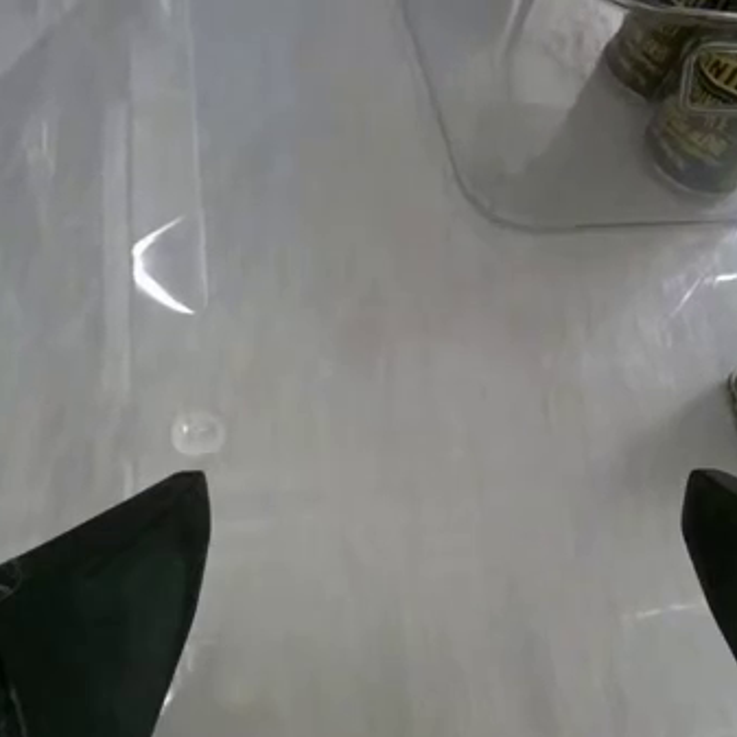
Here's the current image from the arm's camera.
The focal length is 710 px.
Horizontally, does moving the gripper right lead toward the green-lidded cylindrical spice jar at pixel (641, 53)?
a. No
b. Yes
b
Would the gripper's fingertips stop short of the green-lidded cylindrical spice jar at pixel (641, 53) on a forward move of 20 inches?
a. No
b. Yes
a
